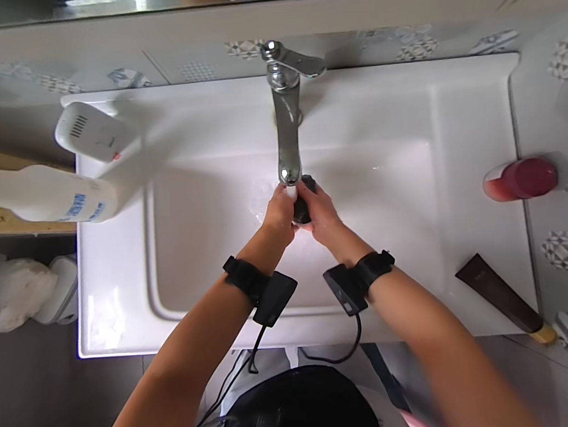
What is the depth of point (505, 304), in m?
0.412
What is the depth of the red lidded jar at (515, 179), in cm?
41.9
